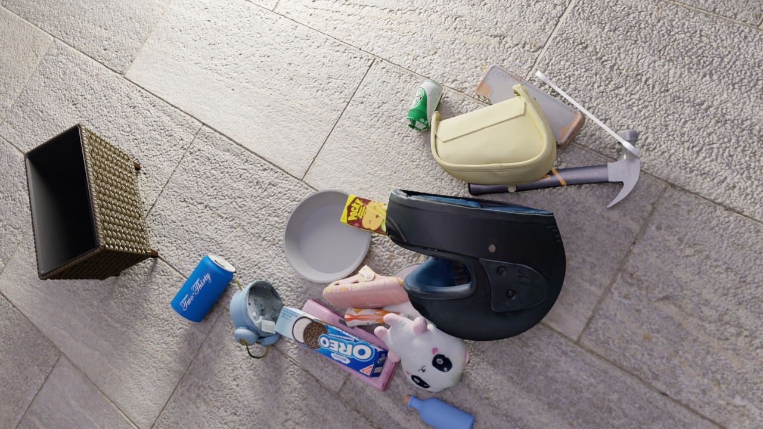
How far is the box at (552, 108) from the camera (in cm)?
106.9
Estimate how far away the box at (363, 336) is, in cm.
110.3
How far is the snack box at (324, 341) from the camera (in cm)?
106.5
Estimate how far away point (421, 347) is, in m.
0.94
